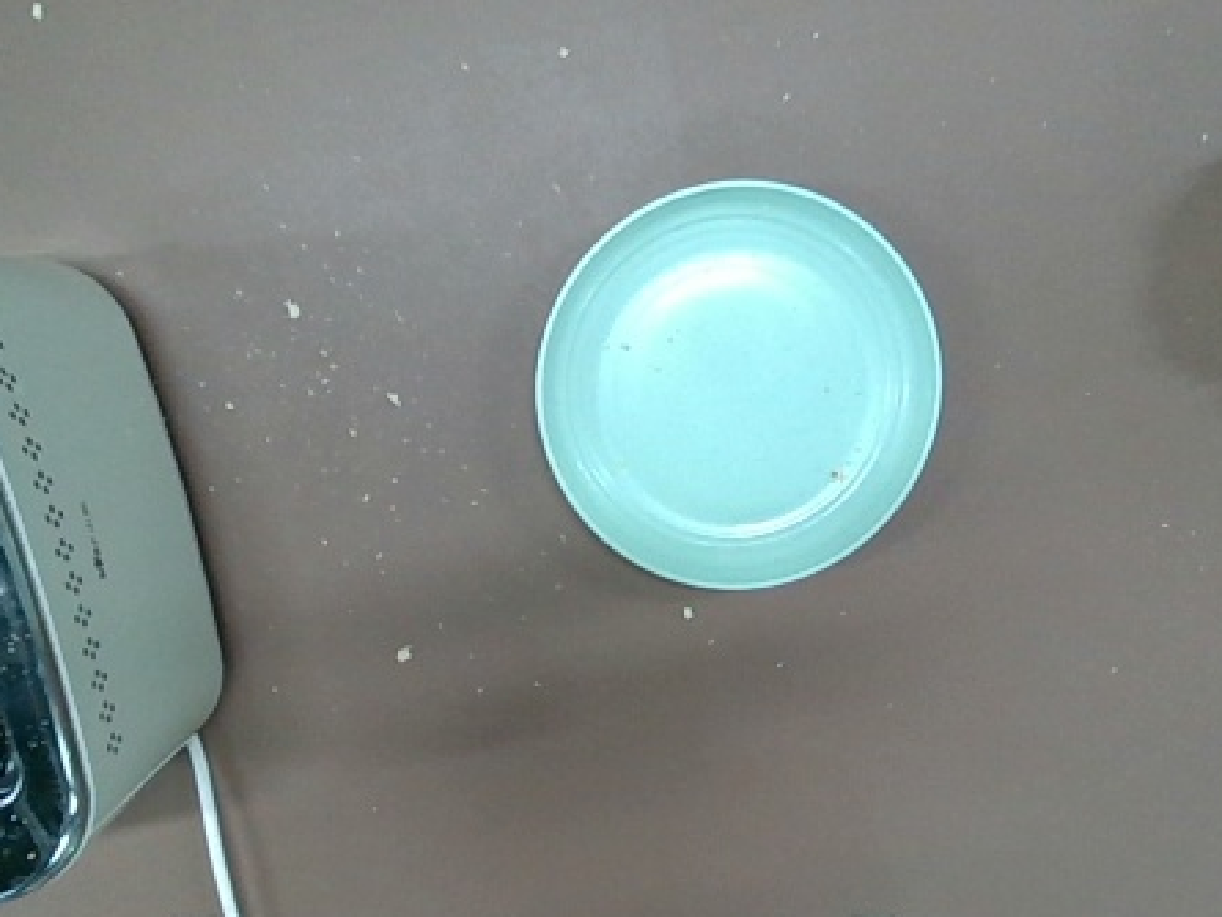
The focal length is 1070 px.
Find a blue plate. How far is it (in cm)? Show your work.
Location: (742, 347)
Edge pixels: (738, 182), (738, 588)
Apparent size = 588 − 182 = 406 px
Real size ≈ 19.9 cm
Depth = focal length × real size ÷ apparent size = 1070 × 19.9 ÷ 406 = 52.4 cm
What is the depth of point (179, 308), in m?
0.53
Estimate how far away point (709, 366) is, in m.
0.54
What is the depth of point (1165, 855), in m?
0.60
